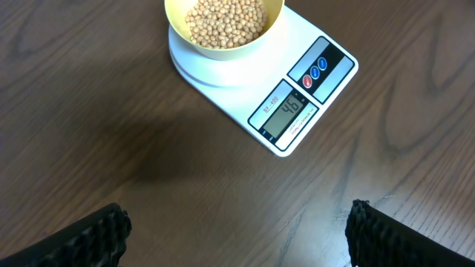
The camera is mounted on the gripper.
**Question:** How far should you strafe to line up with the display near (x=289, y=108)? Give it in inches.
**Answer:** Right: 2.3 in

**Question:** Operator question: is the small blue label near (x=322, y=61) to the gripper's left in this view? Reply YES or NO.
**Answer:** NO

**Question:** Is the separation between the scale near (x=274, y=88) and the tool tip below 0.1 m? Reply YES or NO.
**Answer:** NO

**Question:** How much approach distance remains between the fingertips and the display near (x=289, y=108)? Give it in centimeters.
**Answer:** 19.1 cm

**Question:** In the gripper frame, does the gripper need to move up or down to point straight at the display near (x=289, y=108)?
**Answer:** Down

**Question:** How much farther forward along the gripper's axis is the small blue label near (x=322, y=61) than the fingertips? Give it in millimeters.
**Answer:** 224 mm

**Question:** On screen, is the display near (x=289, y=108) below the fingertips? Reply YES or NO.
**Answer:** NO

